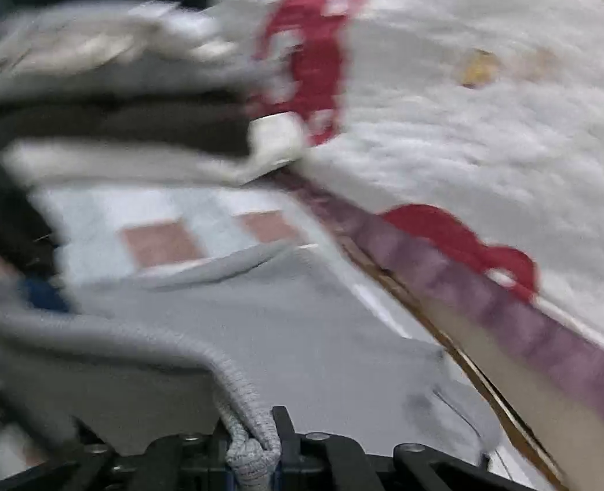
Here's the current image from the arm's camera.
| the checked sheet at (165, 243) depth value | 43.0 centimetres. |
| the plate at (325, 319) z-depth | Not in frame. |
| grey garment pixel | (287, 318) |
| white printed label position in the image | Not in view. |
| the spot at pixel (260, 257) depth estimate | 44.7 centimetres. |
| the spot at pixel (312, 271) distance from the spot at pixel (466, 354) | 18.3 centimetres. |
